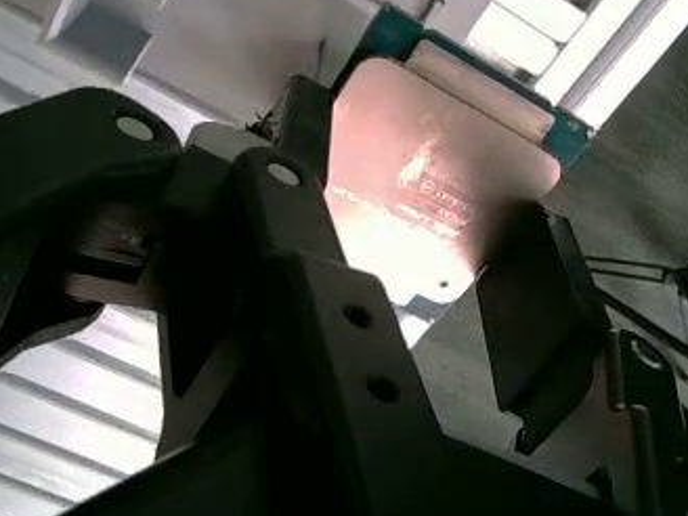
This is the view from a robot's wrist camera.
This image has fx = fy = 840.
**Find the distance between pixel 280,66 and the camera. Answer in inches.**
The depth is 13.2 inches.

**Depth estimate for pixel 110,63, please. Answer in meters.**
Its depth is about 0.301 meters.

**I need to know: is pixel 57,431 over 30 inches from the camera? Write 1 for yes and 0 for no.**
0

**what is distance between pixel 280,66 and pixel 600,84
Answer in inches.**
Around 5.2 inches, point to point.

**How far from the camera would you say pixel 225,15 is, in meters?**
0.324 meters or so.

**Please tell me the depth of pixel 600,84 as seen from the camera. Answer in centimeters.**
Looks like 34.3 centimeters.

